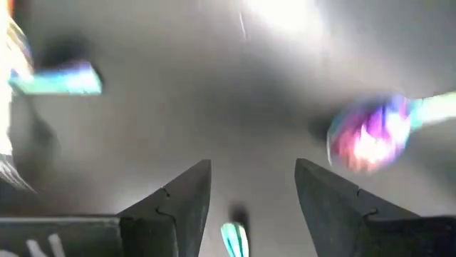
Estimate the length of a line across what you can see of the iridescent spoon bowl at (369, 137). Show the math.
True span ≈ 4.4 cm
Opposite edges: (386, 97), (398, 155)
Span in pixels = √((398 − 386)² + (155 − 97)²) = 59 px
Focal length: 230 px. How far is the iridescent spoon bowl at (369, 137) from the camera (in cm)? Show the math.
Depth = focal length × true span / span in pixels = 230 × 4.4 / 59 = 17.2 cm
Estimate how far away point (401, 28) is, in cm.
15.2
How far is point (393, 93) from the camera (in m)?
0.16
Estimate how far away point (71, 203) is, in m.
0.23
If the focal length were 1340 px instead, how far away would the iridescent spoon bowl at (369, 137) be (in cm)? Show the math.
Depth = focal length × true span / span in pixels = 1340 × 4.4 / 59 = 99.9 cm
